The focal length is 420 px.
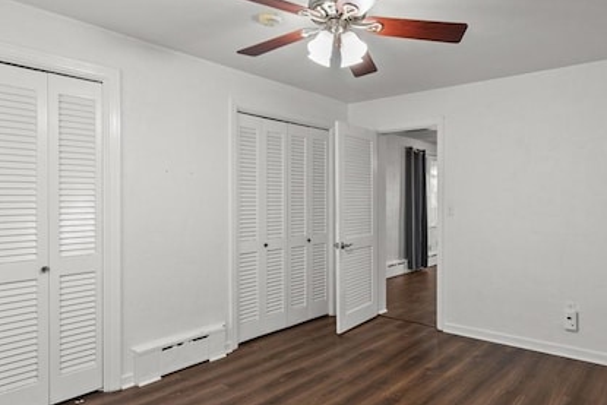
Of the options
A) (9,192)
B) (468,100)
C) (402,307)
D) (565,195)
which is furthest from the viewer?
(402,307)

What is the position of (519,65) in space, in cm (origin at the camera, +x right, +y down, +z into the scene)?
(174, -110, 320)

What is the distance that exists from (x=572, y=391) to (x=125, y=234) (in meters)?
3.18

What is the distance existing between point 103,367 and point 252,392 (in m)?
1.00

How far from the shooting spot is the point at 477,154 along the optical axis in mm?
3709

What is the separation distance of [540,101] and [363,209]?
6.31 feet

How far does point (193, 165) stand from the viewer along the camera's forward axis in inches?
136

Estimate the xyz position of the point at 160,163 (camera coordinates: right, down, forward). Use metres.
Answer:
(-1.01, -0.29, 3.26)

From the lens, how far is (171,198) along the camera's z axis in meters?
3.32

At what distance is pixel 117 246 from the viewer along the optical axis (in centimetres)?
302

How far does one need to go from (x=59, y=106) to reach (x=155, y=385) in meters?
1.92

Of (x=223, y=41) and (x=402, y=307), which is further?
(x=402, y=307)

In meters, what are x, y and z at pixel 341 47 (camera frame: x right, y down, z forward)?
(0.20, -0.79, 2.16)

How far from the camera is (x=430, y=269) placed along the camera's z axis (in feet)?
23.8

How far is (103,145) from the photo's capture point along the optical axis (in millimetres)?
2997

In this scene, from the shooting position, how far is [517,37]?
2654 millimetres

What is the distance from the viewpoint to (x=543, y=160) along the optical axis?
130 inches

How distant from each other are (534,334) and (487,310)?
43 centimetres

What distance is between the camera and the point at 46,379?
2.78 meters

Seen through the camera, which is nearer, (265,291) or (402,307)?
(265,291)

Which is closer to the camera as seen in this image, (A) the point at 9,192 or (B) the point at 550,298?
(A) the point at 9,192

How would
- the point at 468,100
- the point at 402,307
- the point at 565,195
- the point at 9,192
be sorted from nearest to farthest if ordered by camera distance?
the point at 9,192
the point at 565,195
the point at 468,100
the point at 402,307

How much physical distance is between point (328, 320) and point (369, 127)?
2.08m
